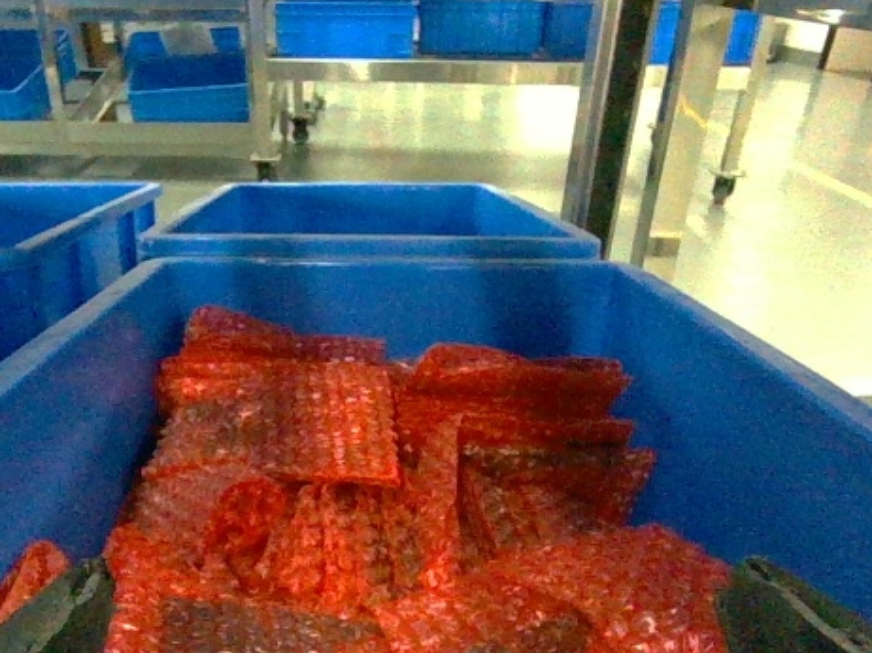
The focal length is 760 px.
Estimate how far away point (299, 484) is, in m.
0.39
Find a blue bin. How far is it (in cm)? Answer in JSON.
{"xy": [248, 219], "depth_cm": 96.5}
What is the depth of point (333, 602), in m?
0.31
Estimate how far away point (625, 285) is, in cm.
52.0
